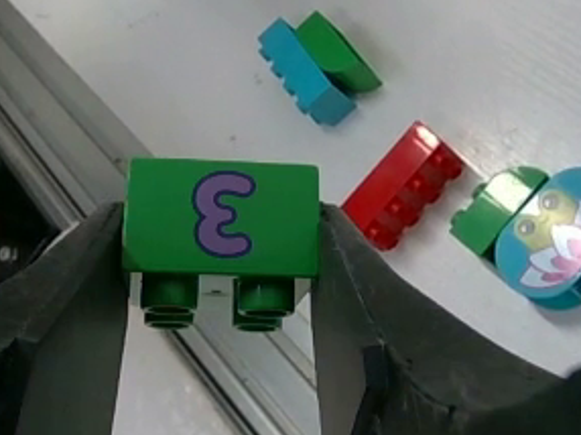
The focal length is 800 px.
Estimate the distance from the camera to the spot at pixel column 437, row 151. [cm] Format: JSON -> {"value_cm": 38.9}
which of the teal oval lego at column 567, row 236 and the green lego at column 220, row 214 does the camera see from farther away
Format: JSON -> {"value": "teal oval lego"}
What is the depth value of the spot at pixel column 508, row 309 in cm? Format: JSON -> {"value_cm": 38.1}
